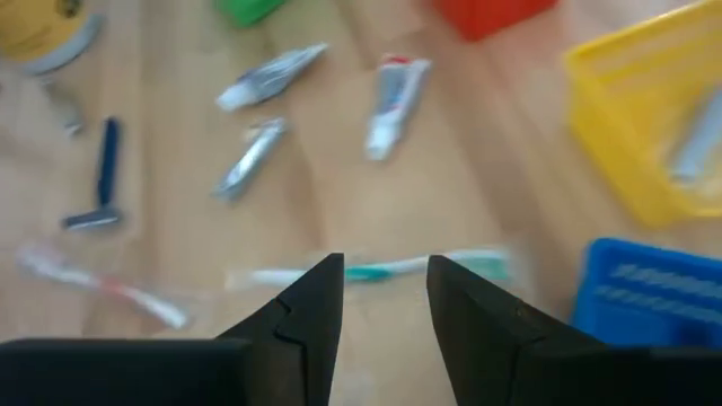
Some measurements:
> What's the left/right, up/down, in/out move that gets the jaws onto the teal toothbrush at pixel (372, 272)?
left 0.002 meters, down 0.062 meters, forward 0.100 meters
